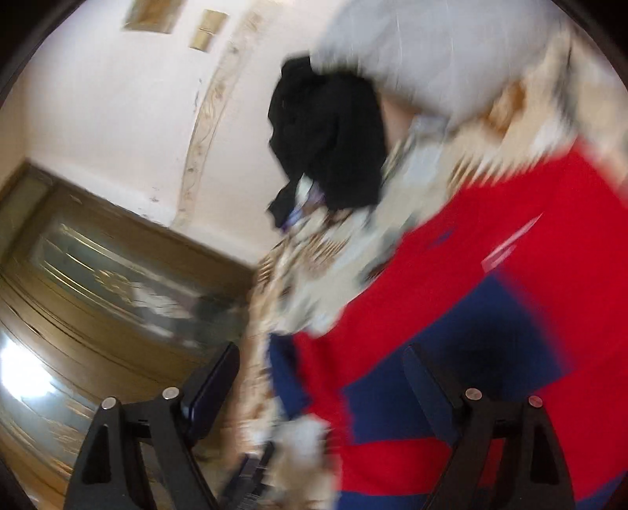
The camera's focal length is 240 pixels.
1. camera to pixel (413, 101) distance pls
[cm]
It's 29.5 cm away.
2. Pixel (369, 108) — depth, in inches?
I'd estimate 16.0 in.
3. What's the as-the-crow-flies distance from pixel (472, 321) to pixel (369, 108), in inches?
That's roughly 17.8 in.
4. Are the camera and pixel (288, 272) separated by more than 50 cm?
yes
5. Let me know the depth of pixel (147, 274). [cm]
Approximately 100.2 cm.
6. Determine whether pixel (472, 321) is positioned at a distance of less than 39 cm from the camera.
yes
